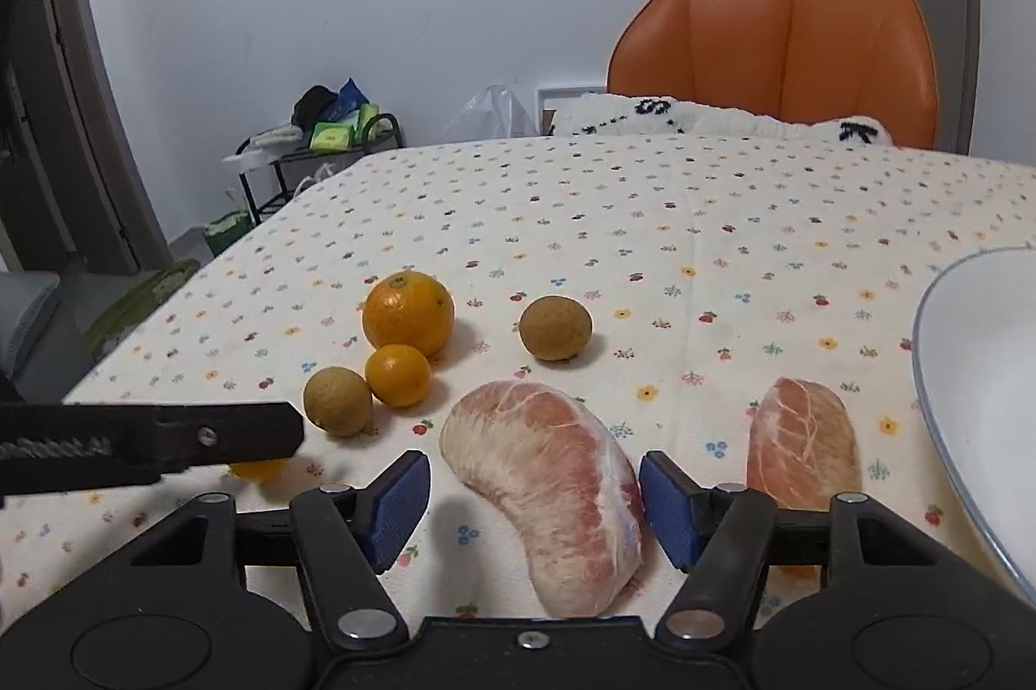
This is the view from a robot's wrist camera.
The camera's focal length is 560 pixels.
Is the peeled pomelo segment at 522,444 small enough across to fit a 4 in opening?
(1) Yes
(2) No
1
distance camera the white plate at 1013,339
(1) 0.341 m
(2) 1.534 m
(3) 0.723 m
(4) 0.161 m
4
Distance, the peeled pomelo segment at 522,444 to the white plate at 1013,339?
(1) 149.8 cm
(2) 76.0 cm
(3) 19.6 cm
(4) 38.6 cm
3
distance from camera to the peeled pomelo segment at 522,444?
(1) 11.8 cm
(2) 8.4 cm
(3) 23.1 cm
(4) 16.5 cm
4
